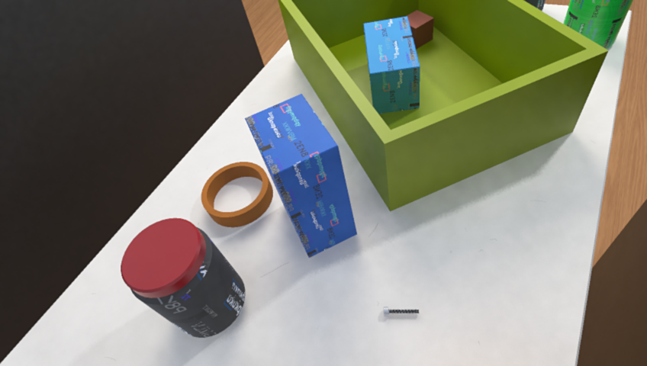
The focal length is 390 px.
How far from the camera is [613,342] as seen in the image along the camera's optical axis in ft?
2.731

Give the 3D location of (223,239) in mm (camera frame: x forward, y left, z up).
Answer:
(497, 126, -72)

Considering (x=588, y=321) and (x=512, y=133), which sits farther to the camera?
(x=588, y=321)

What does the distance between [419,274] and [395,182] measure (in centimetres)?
10.3

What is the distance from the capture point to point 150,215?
0.545 metres

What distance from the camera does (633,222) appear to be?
3.088 feet

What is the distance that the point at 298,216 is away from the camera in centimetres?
39.6

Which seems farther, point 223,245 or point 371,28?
point 371,28

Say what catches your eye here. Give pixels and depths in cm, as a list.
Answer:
- jar (183, 277): 33.7 cm
- bolt (397, 311): 39.7 cm
- block (420, 27): 64.0 cm

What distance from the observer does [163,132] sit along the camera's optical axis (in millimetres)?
921

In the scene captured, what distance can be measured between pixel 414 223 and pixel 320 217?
122 mm

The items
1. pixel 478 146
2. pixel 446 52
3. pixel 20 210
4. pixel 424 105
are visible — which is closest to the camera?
pixel 478 146

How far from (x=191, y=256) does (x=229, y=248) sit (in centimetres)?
14.3

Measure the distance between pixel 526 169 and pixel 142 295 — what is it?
44.5 cm

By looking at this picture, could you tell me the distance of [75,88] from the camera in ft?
2.363

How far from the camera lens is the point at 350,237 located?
1.528ft

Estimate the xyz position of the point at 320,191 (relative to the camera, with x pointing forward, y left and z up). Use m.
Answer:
(0.383, 0.003, -0.009)

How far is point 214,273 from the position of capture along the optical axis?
36.8 cm
